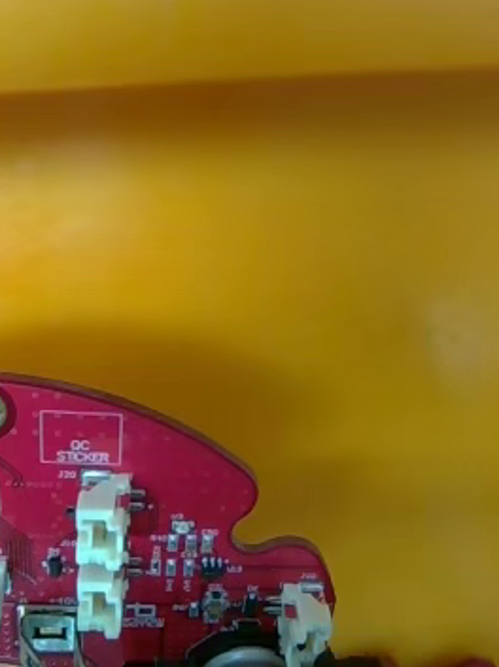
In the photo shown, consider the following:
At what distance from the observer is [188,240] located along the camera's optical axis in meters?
0.110

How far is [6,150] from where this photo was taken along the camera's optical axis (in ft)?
0.335

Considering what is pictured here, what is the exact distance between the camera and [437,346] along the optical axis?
121 millimetres

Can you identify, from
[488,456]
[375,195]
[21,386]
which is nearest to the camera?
[21,386]

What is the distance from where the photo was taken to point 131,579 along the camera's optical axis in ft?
0.333

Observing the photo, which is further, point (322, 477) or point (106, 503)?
point (322, 477)

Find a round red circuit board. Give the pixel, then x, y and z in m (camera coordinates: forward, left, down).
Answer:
(29, 596), at (0.101, 0.030, 0.036)

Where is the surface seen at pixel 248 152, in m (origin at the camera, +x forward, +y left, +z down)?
(0.106, 0.000, -0.026)

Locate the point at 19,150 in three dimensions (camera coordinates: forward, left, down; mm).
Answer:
(102, 32, -25)

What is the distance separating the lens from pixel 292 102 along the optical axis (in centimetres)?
10.3

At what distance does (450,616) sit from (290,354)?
0.217 feet

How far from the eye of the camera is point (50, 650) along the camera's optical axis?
0.337 feet

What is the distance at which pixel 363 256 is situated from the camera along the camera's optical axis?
0.114 meters

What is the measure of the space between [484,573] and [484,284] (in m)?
0.059

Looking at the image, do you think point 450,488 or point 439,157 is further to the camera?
point 450,488

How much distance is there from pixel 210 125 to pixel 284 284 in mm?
26

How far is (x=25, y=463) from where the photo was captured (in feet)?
0.309
